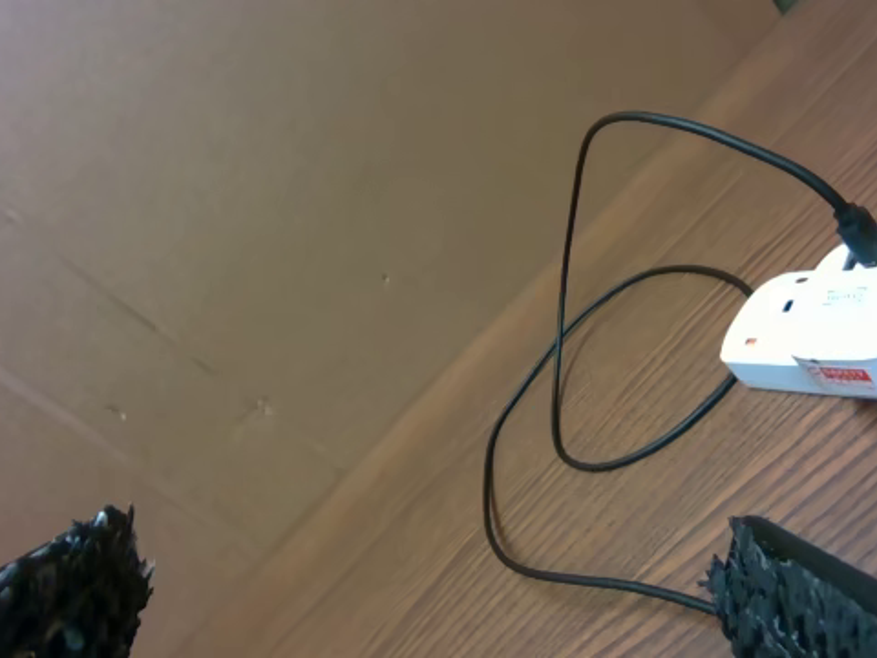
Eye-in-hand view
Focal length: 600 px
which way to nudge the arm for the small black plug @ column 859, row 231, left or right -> right
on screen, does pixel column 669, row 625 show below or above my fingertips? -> below
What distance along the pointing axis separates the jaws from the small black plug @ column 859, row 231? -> about 144 millimeters
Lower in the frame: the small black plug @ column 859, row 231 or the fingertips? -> the fingertips
